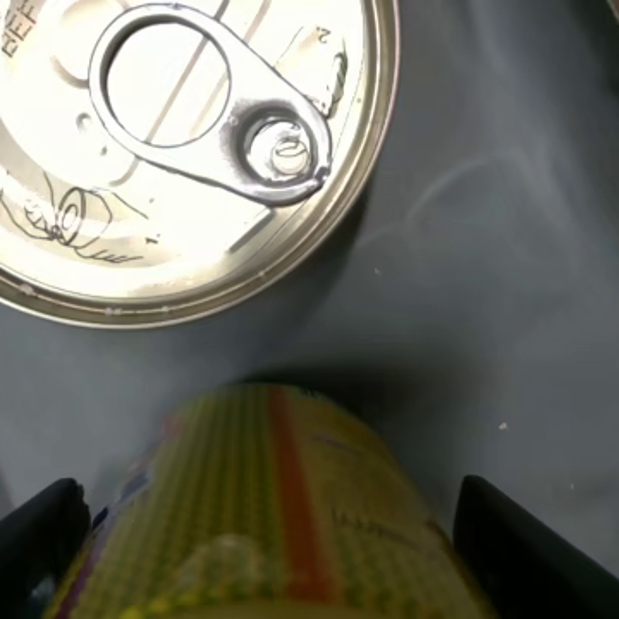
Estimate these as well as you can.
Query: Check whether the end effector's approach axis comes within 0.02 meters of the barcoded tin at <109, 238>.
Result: no
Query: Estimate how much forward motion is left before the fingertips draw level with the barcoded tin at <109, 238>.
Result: That'd be 0.006 meters.
